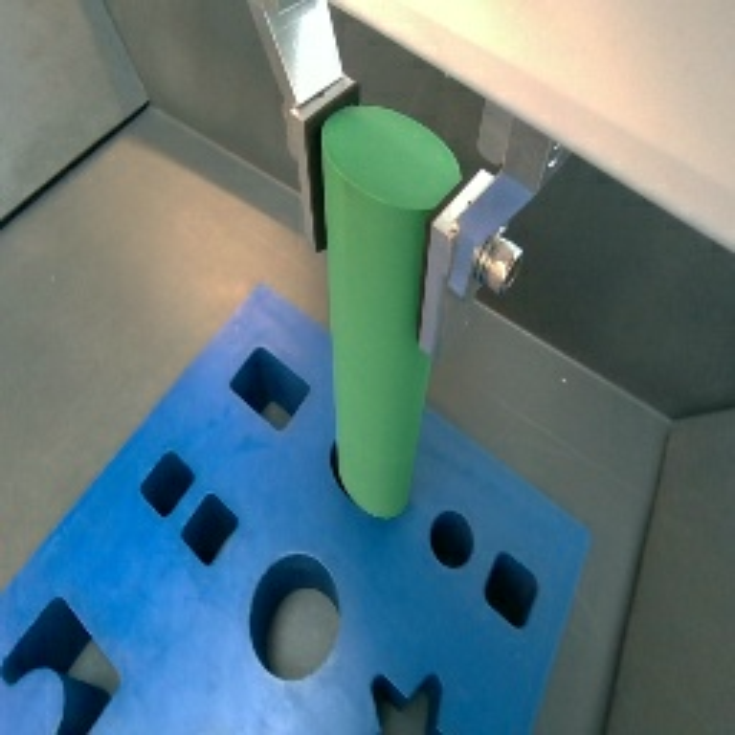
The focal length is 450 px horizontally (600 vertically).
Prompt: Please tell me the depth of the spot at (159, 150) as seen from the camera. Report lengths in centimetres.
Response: roughly 44.9 cm

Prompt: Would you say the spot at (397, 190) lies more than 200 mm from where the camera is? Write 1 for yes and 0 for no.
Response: 0

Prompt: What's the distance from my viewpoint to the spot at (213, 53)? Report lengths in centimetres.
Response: roughly 39.4 cm

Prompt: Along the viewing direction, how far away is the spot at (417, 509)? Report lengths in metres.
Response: roughly 0.235 m

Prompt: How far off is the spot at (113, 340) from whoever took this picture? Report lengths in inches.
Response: roughly 13.6 in

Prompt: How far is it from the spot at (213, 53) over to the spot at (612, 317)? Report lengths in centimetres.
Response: roughly 36.5 cm

